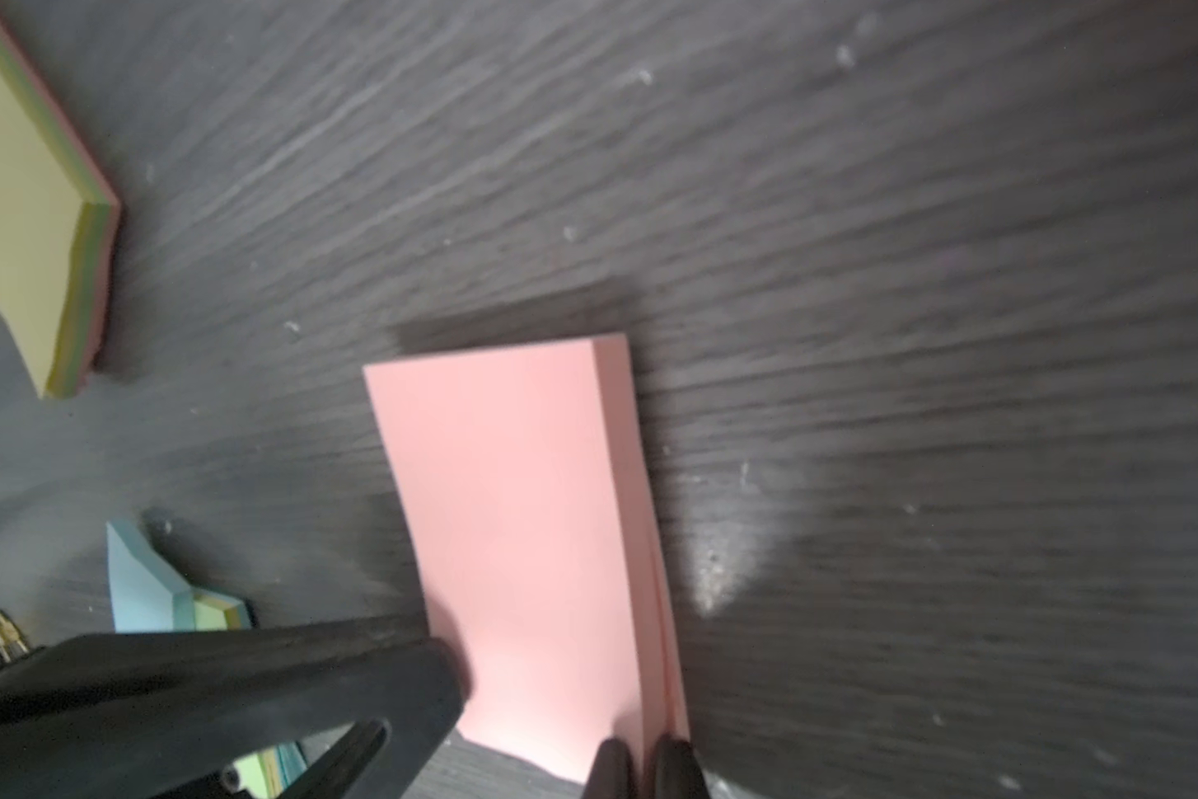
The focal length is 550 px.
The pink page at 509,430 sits 8.5 cm from the camera.
